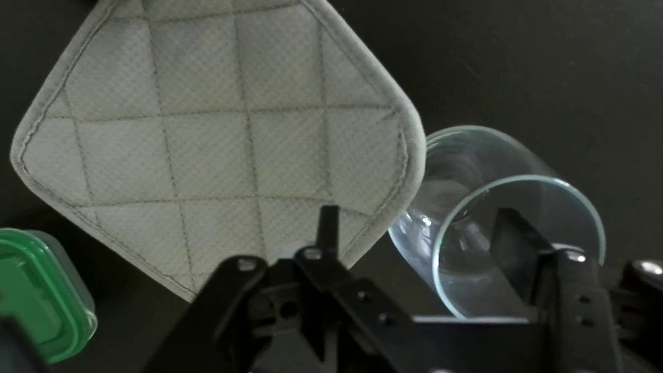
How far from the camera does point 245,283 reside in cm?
10.6

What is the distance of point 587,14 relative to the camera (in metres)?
0.233

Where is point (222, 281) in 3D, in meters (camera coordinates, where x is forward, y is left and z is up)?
(0.107, 0.028, -0.025)

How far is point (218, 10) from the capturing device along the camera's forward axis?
0.765 feet

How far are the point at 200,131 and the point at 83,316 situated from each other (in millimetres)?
138

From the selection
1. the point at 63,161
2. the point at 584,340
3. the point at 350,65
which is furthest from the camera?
the point at 63,161

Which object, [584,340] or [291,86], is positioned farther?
[291,86]

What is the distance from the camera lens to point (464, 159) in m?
0.246

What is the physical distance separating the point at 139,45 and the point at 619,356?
0.260 metres

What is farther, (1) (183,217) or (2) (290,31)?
(1) (183,217)

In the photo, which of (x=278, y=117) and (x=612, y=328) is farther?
(x=278, y=117)

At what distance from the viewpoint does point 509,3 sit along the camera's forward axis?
23.2 centimetres

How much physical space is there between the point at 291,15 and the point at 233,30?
35 millimetres

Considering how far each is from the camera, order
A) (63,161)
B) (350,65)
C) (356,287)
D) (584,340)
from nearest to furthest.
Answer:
(584,340), (356,287), (350,65), (63,161)

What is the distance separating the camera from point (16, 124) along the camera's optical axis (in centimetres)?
25.7

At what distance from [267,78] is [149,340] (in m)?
0.206

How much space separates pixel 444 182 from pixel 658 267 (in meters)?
0.141

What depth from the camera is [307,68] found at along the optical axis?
9.40 inches

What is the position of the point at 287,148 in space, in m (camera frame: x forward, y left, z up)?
(0.251, 0.027, 0.024)

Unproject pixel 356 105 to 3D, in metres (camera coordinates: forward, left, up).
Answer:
(0.236, -0.015, 0.047)

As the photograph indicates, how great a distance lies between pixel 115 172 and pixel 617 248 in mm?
334

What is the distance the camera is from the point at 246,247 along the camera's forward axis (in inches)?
10.60

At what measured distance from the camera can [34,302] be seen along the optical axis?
0.254 m
